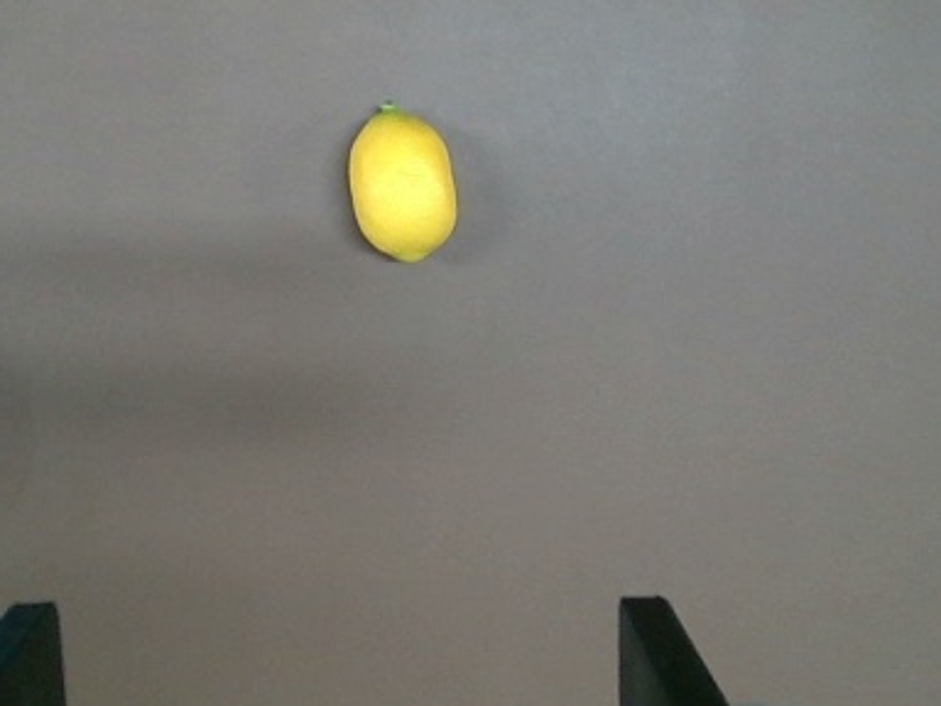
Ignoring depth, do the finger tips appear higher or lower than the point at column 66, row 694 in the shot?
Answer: higher
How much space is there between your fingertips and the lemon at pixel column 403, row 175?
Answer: 0.386 meters
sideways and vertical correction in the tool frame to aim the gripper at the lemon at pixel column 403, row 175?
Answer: right by 0.013 meters, up by 0.067 meters
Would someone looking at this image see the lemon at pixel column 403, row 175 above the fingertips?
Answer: yes
